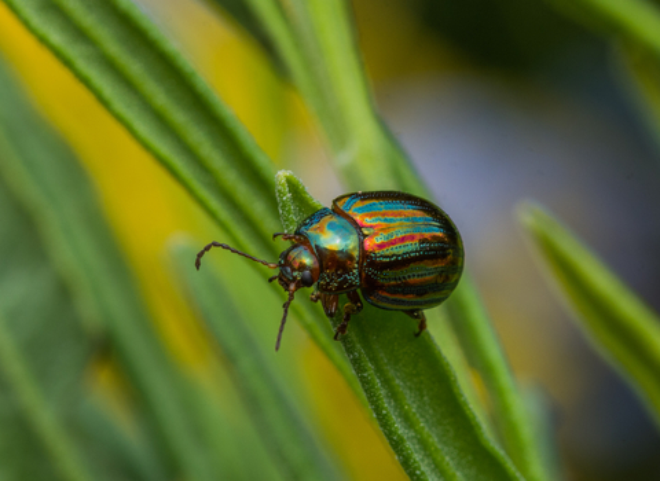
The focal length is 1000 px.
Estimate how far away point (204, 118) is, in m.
0.033
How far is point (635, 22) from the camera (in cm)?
3.9
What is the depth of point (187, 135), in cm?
3.3
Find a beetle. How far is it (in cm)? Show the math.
Location: (369, 257)
Edges: (198, 268), (462, 249)
Size in the image = sqrt((462 - 198)**2 + (268 - 249)**2) = 265 px
Actual size ~ 1.1 cm
Distance from the camera = focal length * actual size / size in the image = 1000 * 1.1 / 265 = 4.2 cm
